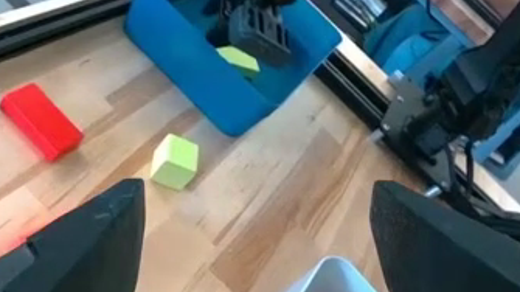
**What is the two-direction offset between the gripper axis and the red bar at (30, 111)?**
Left: 6 inches, down: 3 inches.

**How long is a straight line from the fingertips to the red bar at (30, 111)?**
Around 12 inches.

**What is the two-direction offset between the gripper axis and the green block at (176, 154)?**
Left: 2 inches, down: 5 inches.

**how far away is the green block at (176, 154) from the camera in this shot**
Around 17 inches.

